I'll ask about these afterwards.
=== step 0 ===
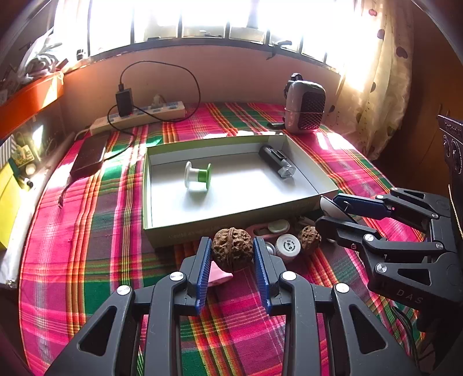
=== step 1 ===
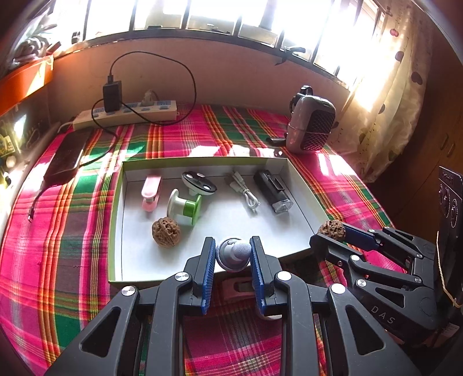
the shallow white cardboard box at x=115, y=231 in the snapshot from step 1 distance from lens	145 millimetres
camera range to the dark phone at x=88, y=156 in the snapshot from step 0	253 millimetres
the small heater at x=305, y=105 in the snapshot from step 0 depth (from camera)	336 millimetres
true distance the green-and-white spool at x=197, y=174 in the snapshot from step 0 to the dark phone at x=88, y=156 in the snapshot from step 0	239 millimetres
